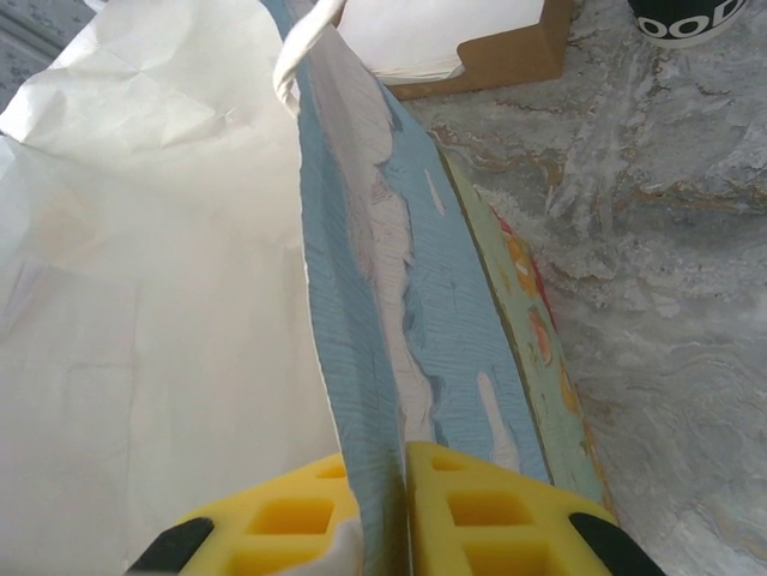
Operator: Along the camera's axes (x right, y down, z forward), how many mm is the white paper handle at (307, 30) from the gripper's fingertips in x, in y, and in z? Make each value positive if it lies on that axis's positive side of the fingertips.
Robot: -15, -82, -9
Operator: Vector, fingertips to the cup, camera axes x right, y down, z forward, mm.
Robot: 171, -196, 188
